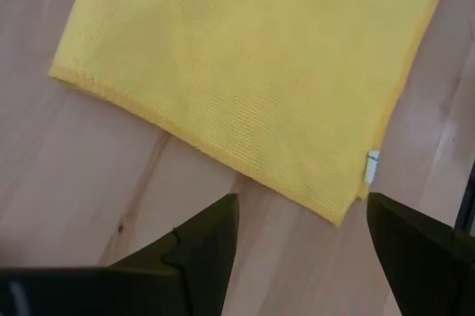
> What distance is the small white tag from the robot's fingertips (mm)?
111 millimetres
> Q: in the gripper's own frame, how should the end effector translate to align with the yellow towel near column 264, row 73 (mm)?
left by 19 millimetres / up by 43 millimetres
